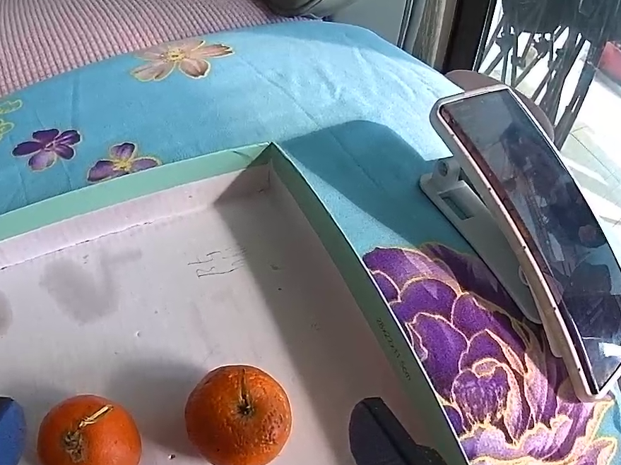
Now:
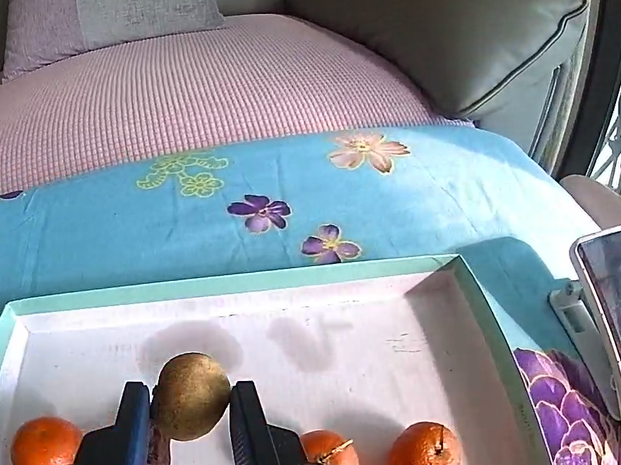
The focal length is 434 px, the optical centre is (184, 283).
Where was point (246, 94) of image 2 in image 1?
[55, 32]
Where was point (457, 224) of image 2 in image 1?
[286, 114]
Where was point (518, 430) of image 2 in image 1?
[386, 356]
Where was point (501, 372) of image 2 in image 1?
[348, 282]
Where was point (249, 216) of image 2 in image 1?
[34, 154]
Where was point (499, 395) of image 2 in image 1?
[351, 313]
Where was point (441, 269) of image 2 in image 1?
[254, 165]
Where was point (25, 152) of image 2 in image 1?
out of view
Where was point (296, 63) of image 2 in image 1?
out of view
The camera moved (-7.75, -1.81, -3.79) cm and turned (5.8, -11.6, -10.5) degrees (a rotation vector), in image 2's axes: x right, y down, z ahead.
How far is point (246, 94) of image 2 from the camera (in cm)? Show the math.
Match in image 1: (55, 32)
Lens distortion: too large to triangulate
Depth: about 46.3 cm
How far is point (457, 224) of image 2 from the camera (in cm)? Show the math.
Match in image 1: (286, 114)
Lens distortion: too large to triangulate
Depth: about 28.6 cm
